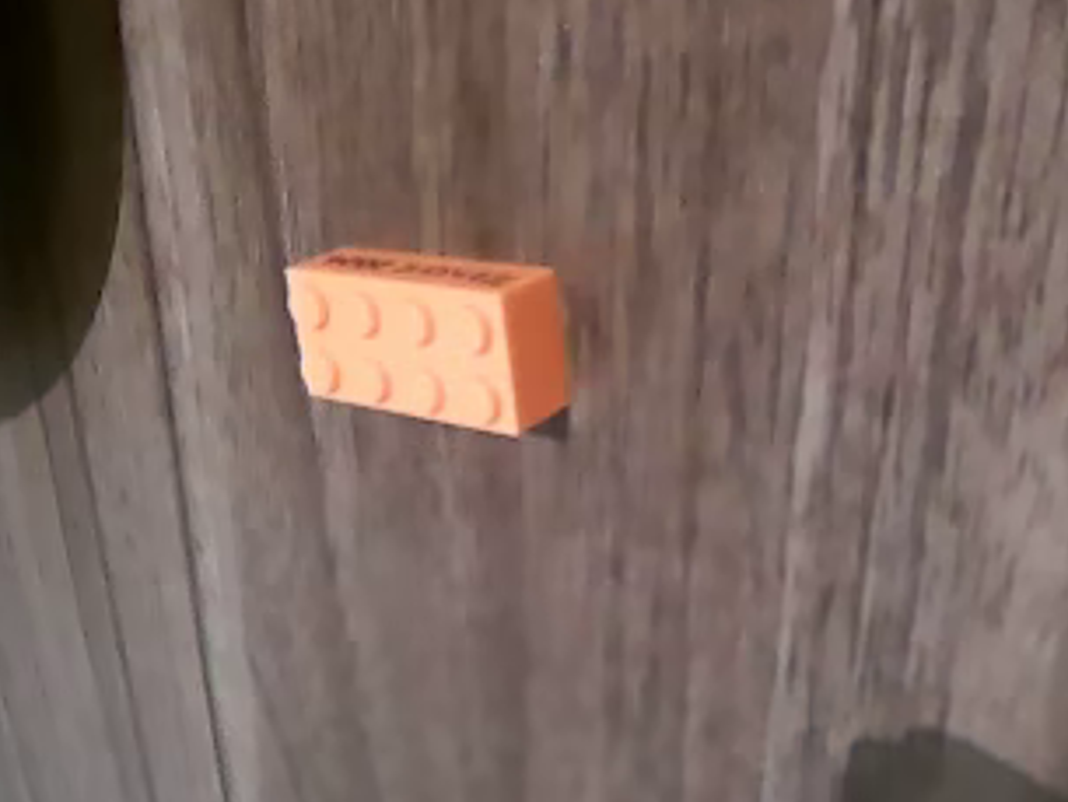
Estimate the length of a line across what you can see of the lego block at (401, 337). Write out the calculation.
Actual size ≈ 3.5 cm
Opposite edges: (296, 325), (568, 356)
Size in pixels = sqrt((568 - 296)^2 + (356 - 325)^2) = 274 px
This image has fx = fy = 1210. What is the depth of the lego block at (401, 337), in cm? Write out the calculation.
Depth = focal length * actual size / size in pixels = 1210 * 3.5 / 274 = 15.5 cm
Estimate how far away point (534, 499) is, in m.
0.157
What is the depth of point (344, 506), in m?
0.182
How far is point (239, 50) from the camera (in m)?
0.162
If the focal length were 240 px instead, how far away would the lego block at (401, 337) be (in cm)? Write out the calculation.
Depth = focal length * actual size / size in pixels = 240 * 3.5 / 274 = 3.1 cm
